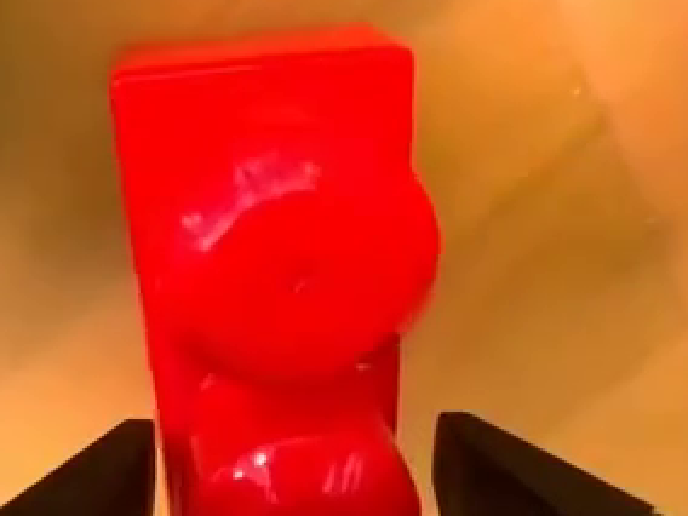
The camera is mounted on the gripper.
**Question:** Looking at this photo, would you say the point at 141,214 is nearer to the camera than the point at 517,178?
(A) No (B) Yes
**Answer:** B

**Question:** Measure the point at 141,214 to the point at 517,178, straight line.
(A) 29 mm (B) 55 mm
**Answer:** B

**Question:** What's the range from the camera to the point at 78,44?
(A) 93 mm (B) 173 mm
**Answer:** A

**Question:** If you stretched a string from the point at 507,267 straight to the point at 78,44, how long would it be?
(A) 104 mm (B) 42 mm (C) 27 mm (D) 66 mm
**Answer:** D

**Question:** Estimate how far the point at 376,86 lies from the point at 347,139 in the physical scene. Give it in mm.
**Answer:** 9 mm

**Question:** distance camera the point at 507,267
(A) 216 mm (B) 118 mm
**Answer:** B

